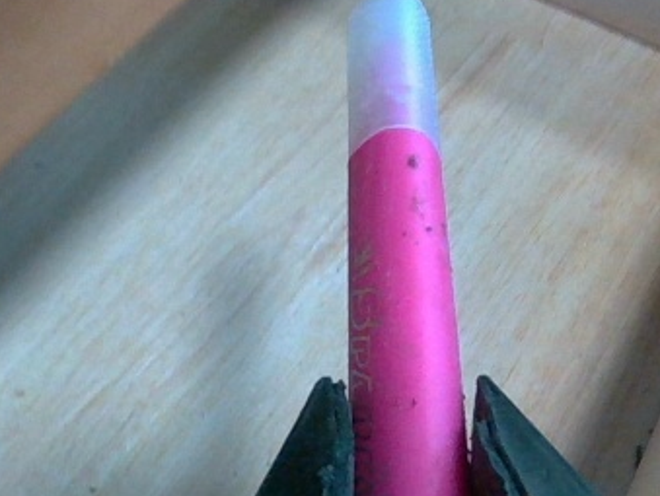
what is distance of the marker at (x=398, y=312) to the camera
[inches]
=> ~4 in
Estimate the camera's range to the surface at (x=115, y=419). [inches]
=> ~10 in
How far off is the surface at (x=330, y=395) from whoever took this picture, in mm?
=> ~97 mm
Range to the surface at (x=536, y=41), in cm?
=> ~35 cm
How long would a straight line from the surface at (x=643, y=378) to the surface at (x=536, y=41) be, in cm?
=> ~16 cm
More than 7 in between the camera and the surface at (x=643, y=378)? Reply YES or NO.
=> YES
